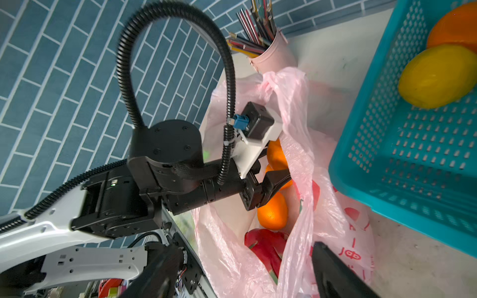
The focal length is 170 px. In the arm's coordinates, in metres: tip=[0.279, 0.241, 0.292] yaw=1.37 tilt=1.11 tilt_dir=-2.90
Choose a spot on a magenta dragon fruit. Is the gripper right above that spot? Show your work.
Magenta dragon fruit: at (263, 245)
Where the gripper would land: (348, 249)
Gap right in the image ≈ -0.117 m
Gap up in the image ≈ 0.008 m
Image right, in the arm's axes = (cos(yaw), sin(yaw)) = (cos(1.37), sin(1.37)) = (0.199, 0.980)
Image up, in the arm's axes = (-sin(yaw), cos(yaw)) = (-0.980, 0.199)
Move = gap right · image right + gap up · image up = -0.117 · (0.199, 0.980) + 0.008 · (-0.980, 0.199) = (-0.031, -0.113) m
New position = tip + move = (0.279, 0.241) + (-0.031, -0.113) = (0.248, 0.128) m
Length of the move = √((-0.031)² + (-0.113)²) = 0.117 m
Lined up (within 0.02 m)? 0.117 ≥ 0.02, so no
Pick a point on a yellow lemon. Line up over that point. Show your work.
Yellow lemon: at (436, 77)
Where the gripper would land: (348, 249)
Gap right in the image ≈ 0.169 m
Gap up in the image ≈ 0.189 m
Image right, in the arm's axes = (cos(yaw), sin(yaw)) = (cos(1.37), sin(1.37)) = (0.199, 0.980)
Image up, in the arm's axes = (-sin(yaw), cos(yaw)) = (-0.980, 0.199)
Move = gap right · image right + gap up · image up = 0.169 · (0.199, 0.980) + 0.189 · (-0.980, 0.199) = (-0.152, 0.203) m
New position = tip + move = (0.279, 0.241) + (-0.152, 0.203) = (0.127, 0.444) m
Length of the move = √((-0.152)² + 0.203²) = 0.254 m
Lined up already (within 0.02 m)? 0.254 ≥ 0.02, so no
